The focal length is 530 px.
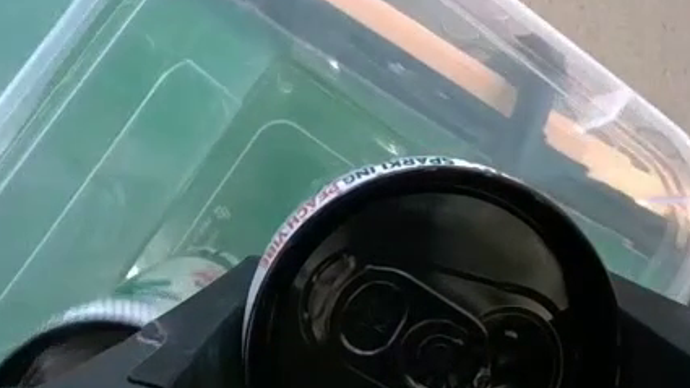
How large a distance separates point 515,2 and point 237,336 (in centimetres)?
12.9

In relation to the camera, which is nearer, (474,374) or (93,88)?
(474,374)

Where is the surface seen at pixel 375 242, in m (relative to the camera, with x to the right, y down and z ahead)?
(0.005, 0.007, 0.081)

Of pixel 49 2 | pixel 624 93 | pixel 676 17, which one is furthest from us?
pixel 676 17

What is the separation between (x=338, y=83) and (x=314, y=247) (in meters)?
0.227

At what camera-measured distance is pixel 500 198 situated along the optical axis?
79mm

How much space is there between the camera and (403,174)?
8.0cm

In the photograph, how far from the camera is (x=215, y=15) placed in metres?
0.292

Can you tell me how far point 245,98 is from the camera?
29.4 cm

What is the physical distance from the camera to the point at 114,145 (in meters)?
0.287

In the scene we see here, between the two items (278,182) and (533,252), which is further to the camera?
(278,182)

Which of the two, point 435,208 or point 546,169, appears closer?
point 435,208

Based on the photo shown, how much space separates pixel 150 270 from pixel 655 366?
0.260 meters

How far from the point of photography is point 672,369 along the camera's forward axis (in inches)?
2.58

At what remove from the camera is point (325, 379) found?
82mm

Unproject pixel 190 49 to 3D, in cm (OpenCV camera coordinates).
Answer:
(-8.3, -7.8, 29.1)

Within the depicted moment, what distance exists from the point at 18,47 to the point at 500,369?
0.298 meters

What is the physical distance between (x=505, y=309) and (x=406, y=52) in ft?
0.769

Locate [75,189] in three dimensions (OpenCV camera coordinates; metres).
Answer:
(-0.141, -0.003, 0.284)

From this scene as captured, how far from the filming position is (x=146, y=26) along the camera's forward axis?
0.289m

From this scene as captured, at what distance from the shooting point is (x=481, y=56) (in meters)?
0.291

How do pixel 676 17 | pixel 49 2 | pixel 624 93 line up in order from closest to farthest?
pixel 624 93, pixel 49 2, pixel 676 17
